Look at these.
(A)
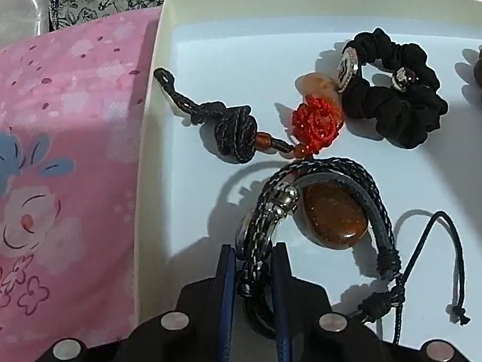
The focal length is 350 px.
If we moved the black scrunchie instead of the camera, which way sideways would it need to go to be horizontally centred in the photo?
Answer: left
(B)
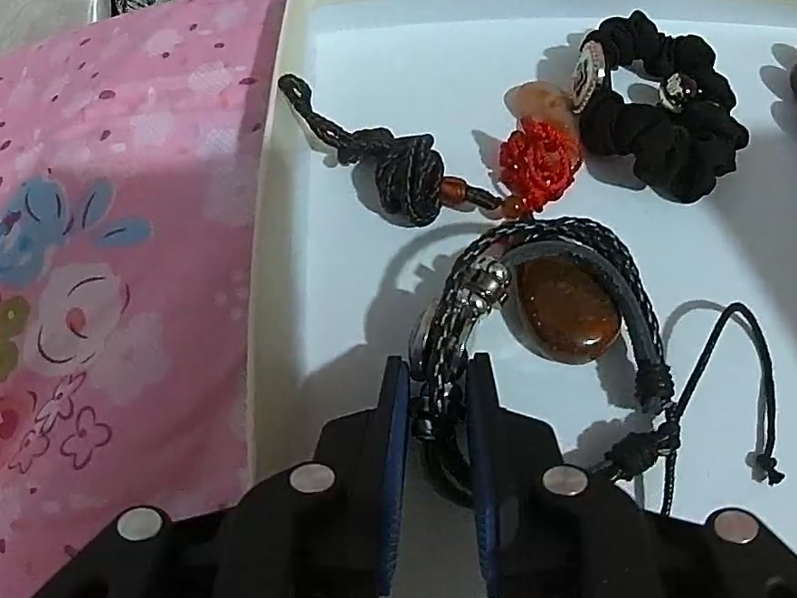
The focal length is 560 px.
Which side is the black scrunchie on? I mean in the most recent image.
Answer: right
